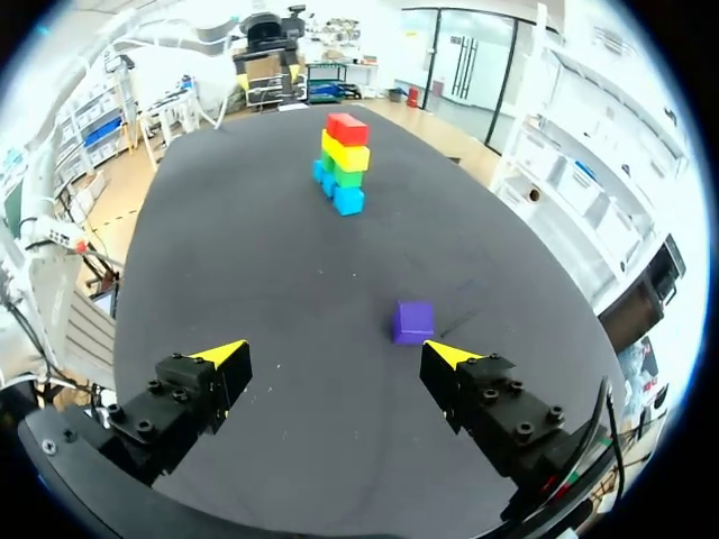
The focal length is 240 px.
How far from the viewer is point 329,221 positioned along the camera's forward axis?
0.311 metres

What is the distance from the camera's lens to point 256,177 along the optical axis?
1.232 feet

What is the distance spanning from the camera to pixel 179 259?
0.255m

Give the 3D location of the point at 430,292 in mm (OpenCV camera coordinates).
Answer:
(94, 34, 248)

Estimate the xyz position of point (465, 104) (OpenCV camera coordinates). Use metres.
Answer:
(1.979, -2.587, 2.906)

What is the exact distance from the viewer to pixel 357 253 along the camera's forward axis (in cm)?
27.8

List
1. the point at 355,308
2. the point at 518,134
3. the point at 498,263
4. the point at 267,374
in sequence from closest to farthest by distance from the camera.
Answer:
the point at 267,374 → the point at 355,308 → the point at 498,263 → the point at 518,134

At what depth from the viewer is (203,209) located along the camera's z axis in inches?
12.55

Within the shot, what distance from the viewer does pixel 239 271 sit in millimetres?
252

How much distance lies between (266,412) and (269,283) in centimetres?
13.3

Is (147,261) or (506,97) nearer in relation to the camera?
(147,261)

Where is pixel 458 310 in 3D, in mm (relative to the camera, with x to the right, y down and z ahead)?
(123, 53, 234)

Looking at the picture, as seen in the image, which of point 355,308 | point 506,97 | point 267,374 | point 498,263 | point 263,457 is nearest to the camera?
point 263,457

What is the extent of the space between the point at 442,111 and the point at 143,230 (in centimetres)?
444.2

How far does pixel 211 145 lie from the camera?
478 mm

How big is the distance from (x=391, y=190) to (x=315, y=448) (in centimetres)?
36.2

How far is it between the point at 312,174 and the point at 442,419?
391mm

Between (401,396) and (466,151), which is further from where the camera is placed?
(466,151)

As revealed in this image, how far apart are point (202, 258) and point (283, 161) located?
25.4 centimetres

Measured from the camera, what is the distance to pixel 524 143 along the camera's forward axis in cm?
98.7

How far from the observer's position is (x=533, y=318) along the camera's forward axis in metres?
0.227

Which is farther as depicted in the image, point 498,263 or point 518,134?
point 518,134

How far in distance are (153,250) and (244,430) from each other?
0.274 m
